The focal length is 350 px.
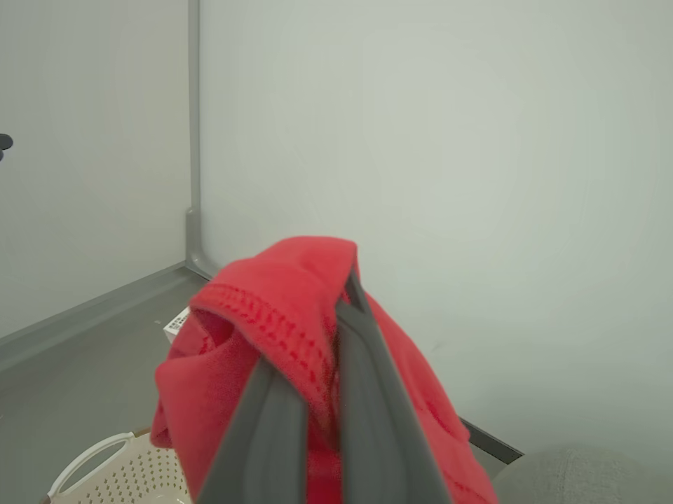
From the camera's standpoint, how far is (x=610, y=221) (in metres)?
0.518

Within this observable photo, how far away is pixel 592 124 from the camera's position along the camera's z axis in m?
0.502

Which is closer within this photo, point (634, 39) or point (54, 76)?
point (634, 39)

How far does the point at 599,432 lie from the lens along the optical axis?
58.3cm

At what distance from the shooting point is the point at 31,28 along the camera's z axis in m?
0.547

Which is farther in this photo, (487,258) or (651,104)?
(487,258)

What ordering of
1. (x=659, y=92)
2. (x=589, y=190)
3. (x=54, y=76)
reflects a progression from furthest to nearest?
1. (x=54, y=76)
2. (x=589, y=190)
3. (x=659, y=92)

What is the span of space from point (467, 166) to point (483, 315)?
0.268m

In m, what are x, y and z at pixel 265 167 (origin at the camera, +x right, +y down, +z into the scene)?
(-0.171, -0.206, 0.844)

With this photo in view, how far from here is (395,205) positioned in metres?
0.695

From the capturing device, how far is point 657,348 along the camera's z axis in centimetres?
51.5

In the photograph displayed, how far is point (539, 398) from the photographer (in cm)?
62.6

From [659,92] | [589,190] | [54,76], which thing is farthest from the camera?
[54,76]

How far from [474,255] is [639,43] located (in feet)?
1.138

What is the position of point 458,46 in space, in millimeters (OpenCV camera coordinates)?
(191, -321, 572)

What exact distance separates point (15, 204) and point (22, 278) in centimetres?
14.9

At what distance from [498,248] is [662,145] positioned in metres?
0.241

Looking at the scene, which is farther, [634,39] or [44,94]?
[44,94]

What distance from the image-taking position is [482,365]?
2.196 feet

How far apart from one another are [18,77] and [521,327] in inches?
38.11

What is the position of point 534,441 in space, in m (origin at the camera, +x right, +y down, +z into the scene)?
(0.375, 0.357, 0.647)

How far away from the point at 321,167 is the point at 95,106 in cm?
47.1

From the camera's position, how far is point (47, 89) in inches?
23.29
